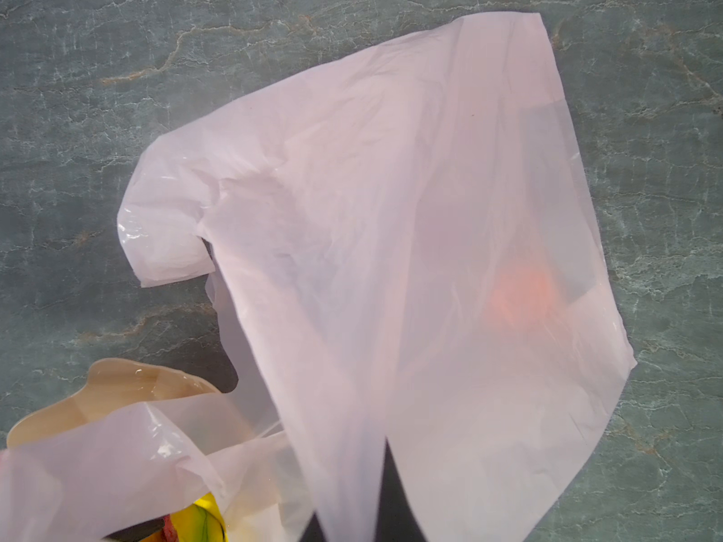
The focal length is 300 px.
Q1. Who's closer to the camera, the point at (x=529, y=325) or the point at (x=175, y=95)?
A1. point at (x=529, y=325)

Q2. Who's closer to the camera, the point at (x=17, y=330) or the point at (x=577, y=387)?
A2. point at (x=577, y=387)

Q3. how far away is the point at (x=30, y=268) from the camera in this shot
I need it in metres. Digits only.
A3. 0.331

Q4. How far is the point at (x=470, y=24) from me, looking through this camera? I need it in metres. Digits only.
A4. 0.290

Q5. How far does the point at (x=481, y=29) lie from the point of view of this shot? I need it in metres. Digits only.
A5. 0.288

